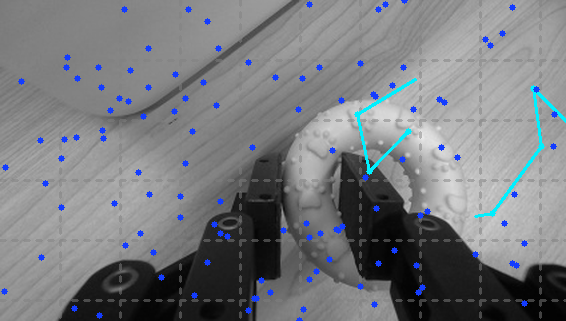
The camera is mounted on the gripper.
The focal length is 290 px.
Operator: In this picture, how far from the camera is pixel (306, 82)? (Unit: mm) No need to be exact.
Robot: 167 mm
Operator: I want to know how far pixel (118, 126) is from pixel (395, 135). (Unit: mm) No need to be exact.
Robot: 142 mm
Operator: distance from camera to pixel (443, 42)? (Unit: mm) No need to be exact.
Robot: 177 mm
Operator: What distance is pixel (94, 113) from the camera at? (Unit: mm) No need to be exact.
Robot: 142 mm
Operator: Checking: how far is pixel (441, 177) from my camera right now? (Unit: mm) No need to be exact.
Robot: 91 mm
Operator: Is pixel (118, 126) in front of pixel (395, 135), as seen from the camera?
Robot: no
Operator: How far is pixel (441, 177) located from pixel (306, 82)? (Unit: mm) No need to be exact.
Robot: 99 mm
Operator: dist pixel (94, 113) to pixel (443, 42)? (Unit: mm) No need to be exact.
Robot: 201 mm
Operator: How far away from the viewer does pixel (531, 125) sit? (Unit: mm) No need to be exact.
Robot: 164 mm
